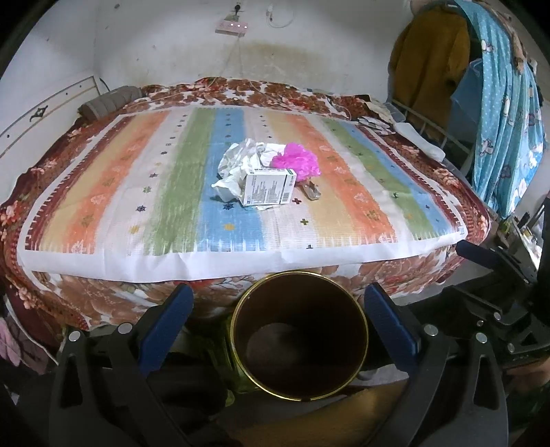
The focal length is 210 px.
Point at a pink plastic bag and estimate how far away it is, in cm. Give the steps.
Position in the image: (298, 159)
Endpoints: (282, 154), (320, 175)
Apparent span = sqrt((320 - 282)^2 + (175 - 154)^2) = 43 px
Real span: about 9.8 cm
Distance from the camera = focal length * real span / apparent span = 210 * 9.8 / 43 = 47.9 cm
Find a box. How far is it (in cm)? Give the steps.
Position in the image: (266, 186)
Endpoints: (244, 187), (293, 187)
Apparent span = 293 - 244 = 49 px
Real span: about 9.8 cm
Distance from the camera = focal length * real span / apparent span = 210 * 9.8 / 49 = 42.0 cm
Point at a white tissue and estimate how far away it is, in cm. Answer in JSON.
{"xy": [232, 176], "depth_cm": 38.3}
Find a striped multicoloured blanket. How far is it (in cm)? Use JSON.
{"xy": [134, 211], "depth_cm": 36.2}
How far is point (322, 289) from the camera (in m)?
0.422
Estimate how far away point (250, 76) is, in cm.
109.7
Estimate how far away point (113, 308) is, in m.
0.396
